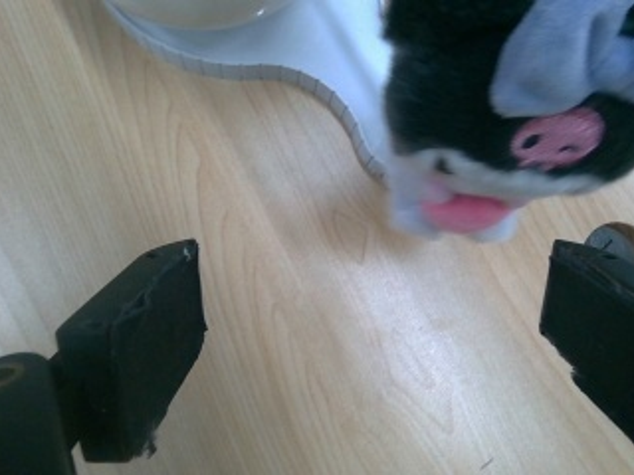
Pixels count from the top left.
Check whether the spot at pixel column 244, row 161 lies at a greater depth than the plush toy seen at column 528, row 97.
yes
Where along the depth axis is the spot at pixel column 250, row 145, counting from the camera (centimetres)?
23.1 centimetres, roughly.
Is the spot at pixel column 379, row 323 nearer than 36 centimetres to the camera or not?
yes
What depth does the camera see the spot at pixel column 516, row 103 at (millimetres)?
Somewhere near 100 millimetres.
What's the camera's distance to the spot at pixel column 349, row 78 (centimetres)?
Depth: 22.9 centimetres.
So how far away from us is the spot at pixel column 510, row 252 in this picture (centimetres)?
Depth: 23.4 centimetres.
